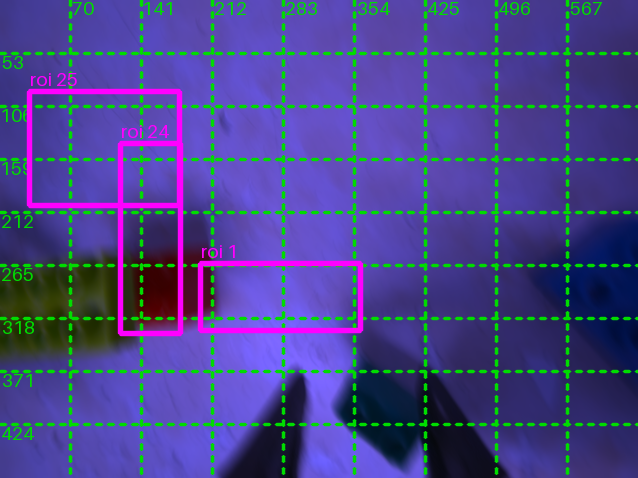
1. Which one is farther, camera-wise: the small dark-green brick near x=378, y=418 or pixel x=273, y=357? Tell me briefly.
Pixel x=273, y=357, I'd say.
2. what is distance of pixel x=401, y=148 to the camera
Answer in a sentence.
It's 11.1 cm away.
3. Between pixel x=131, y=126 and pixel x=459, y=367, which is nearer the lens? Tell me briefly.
Going with pixel x=459, y=367.
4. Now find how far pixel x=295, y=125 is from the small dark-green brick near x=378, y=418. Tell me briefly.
11.9 cm
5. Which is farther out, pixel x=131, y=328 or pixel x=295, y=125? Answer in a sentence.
Pixel x=295, y=125 is the more distant one.
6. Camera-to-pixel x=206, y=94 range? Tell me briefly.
Roughly 14.7 cm.
